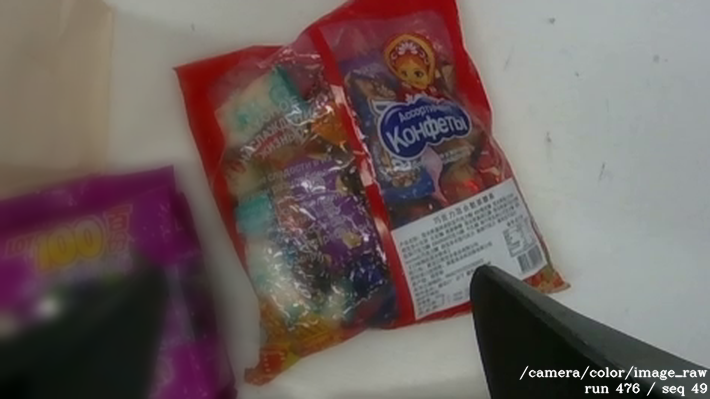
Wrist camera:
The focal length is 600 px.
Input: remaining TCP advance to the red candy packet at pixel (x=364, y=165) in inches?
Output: 6.2 inches
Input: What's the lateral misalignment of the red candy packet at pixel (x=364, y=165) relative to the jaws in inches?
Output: right: 1.0 inches
